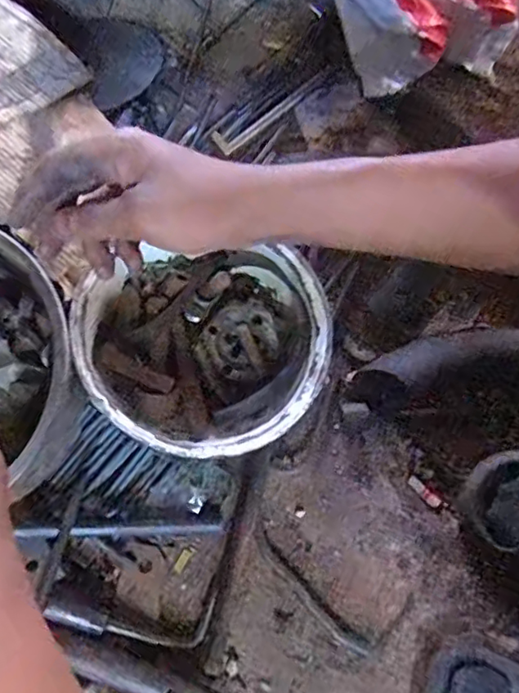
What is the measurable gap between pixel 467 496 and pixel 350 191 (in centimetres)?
36.9

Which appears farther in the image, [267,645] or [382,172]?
[267,645]

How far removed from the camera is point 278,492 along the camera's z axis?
1.820 ft

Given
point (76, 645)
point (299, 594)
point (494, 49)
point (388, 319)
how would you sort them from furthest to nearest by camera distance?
1. point (494, 49)
2. point (388, 319)
3. point (299, 594)
4. point (76, 645)

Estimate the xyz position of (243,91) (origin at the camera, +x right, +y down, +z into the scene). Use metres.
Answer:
(-0.020, -0.327, 0.695)

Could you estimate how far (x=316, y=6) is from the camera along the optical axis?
0.751 m

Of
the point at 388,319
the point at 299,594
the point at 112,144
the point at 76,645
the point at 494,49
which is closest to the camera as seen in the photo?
the point at 112,144

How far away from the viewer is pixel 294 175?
30.0 cm

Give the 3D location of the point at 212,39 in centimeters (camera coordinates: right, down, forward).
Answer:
(-6.6, -42.5, 74.3)

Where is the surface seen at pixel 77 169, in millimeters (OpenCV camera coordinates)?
(-102, -99, 304)

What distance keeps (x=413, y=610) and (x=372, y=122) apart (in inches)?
21.15

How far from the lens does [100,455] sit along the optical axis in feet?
1.779

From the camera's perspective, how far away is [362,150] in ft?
2.283

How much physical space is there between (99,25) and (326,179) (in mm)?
606

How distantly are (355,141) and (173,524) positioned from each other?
490mm

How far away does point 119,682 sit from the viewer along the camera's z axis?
1.563ft

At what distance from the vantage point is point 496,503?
554 millimetres

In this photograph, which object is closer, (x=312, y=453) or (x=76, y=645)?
(x=76, y=645)

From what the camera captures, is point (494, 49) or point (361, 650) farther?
point (494, 49)

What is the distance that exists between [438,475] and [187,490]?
0.796 ft

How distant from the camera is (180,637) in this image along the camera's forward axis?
51.1cm

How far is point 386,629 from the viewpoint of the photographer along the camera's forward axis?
1.740 ft
